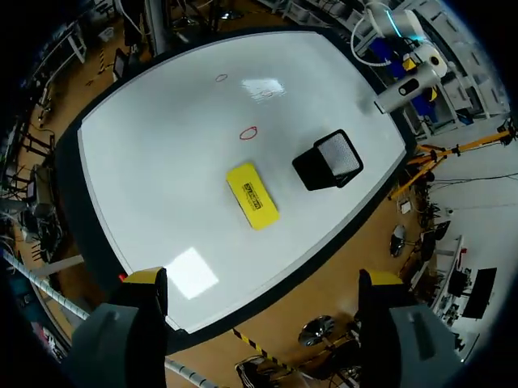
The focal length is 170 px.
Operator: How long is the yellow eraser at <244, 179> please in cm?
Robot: 11
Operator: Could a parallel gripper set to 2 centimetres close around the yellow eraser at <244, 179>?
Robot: No
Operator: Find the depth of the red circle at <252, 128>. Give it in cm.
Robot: 32
